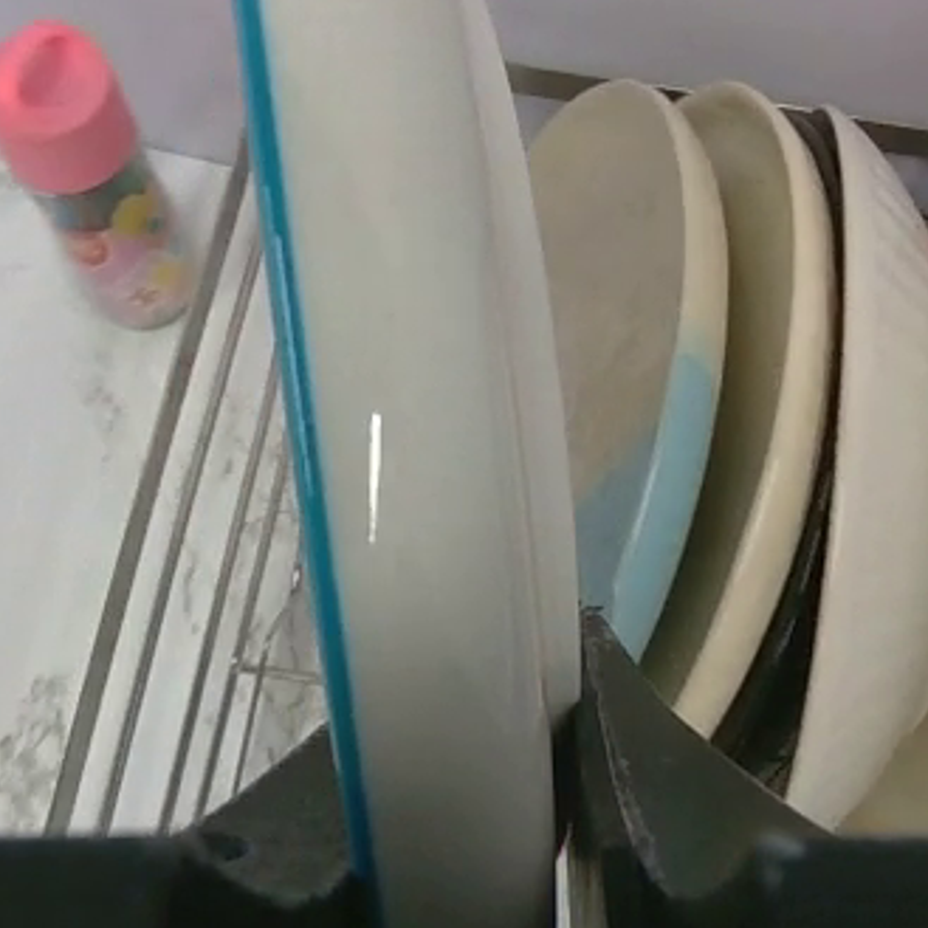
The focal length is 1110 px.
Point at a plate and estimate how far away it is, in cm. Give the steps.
Location: (777, 221)
Opposite edges: (724, 716), (764, 99)
Apparent span = √((764 − 724)² + (716 − 99)²) = 618 px
Physical span ≈ 13.7 cm
Distance = focal length × physical span ÷ apparent span = 1110 × 13.7 ÷ 618 = 24.6 cm
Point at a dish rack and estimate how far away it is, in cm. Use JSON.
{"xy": [252, 695], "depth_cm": 38.9}
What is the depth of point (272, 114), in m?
0.069
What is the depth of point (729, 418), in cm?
22.3
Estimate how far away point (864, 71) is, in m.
0.339
